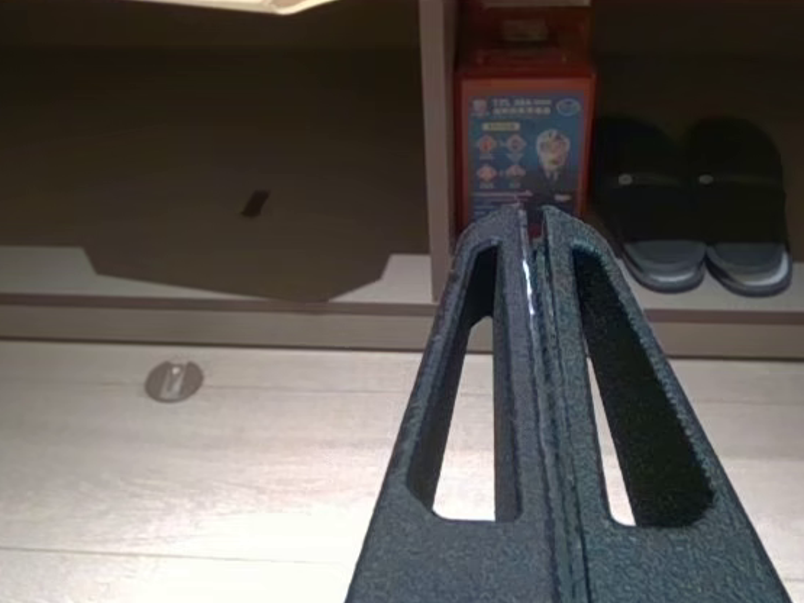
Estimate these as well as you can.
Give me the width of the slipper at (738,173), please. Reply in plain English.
Edge to edge, the slipper at (738,173) spans 0.098 m.
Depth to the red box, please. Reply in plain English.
Measured from the camera, the red box is 0.954 m away.
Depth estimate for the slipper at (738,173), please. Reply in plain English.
Relative to the camera, the slipper at (738,173) sits at a depth of 1.042 m.
